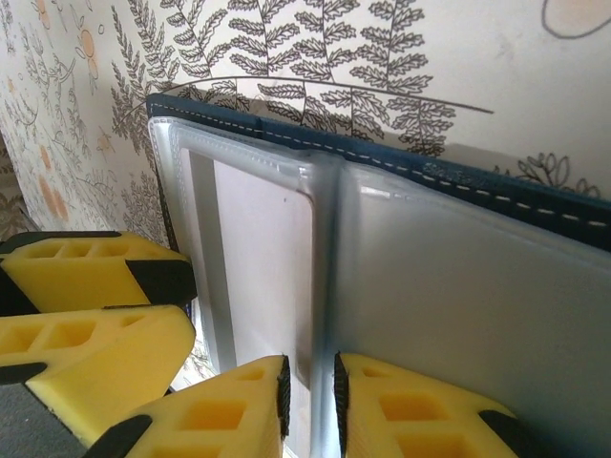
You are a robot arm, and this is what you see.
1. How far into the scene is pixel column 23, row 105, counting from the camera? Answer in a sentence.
Pixel column 23, row 105 lies at roughly 283 millimeters from the camera.
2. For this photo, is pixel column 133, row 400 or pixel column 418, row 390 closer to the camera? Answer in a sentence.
Of pixel column 133, row 400 and pixel column 418, row 390, the camera is closer to pixel column 418, row 390.
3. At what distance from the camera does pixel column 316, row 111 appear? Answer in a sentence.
The camera is separated from pixel column 316, row 111 by 82 millimeters.
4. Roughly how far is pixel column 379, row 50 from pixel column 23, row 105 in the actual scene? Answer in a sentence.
The distance from pixel column 379, row 50 to pixel column 23, row 105 is 323 millimeters.
